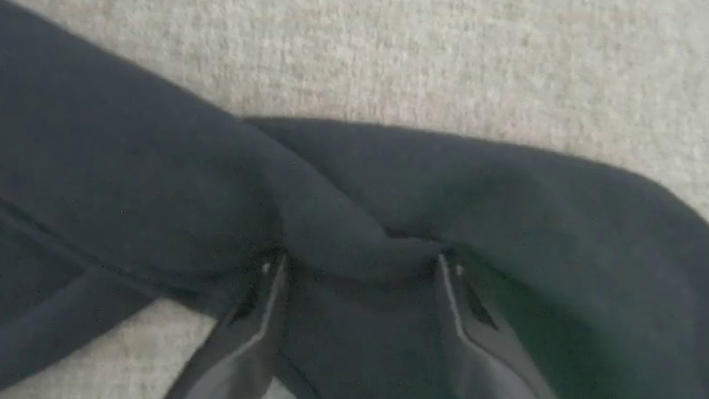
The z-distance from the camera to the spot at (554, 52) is 11.3 cm.
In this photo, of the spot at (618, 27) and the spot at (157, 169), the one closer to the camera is the spot at (157, 169).
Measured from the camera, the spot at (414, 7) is 10.6 cm away.
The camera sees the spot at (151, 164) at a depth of 8.7 cm.
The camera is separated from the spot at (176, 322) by 9.2 cm.
